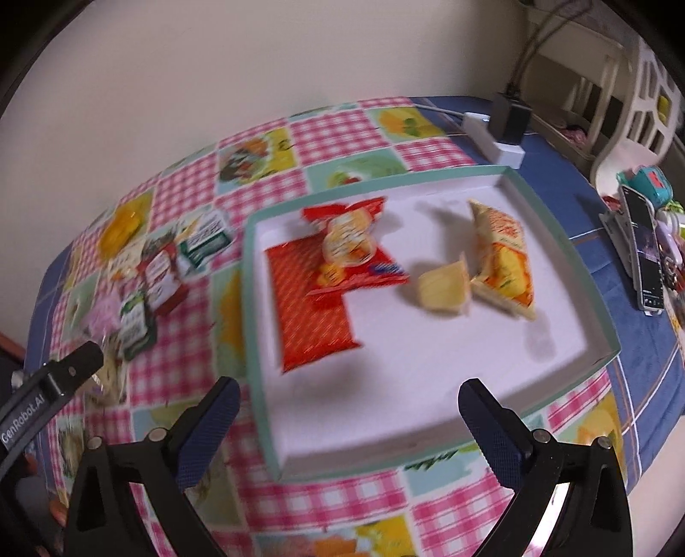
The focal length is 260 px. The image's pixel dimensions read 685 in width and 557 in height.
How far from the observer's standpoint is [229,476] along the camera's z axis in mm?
161

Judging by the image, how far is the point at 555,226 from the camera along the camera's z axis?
195 millimetres

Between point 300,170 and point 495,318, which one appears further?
point 300,170

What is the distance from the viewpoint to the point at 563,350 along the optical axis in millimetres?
168

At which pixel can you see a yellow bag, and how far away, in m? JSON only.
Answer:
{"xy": [505, 257], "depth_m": 0.169}

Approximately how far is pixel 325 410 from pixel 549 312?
20.7 centimetres

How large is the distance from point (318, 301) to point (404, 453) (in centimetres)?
13.0

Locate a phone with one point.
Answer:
(642,253)

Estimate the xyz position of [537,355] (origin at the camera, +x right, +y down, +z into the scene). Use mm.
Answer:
(155, 44, 171)

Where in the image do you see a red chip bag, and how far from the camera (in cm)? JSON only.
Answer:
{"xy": [355, 244], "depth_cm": 17.9}

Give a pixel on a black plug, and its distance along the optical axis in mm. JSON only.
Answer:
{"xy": [501, 129], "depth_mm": 242}

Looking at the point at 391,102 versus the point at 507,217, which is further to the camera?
the point at 391,102

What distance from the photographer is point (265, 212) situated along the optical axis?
0.787 ft

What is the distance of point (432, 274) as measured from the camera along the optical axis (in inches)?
7.18

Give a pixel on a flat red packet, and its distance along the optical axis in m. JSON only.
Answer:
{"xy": [308, 308], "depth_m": 0.202}

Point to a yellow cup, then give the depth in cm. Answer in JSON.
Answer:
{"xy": [445, 287], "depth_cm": 17.4}

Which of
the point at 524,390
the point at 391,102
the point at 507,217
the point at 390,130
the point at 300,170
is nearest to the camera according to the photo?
the point at 524,390

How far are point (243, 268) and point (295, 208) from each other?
80 millimetres

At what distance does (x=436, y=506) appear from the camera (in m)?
0.14

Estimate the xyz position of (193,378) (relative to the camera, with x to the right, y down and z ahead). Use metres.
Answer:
(-0.138, 0.069, 0.202)

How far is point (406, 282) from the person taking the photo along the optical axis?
21.4 centimetres

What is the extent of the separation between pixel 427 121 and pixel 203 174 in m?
0.37

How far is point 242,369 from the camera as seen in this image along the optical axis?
201 mm
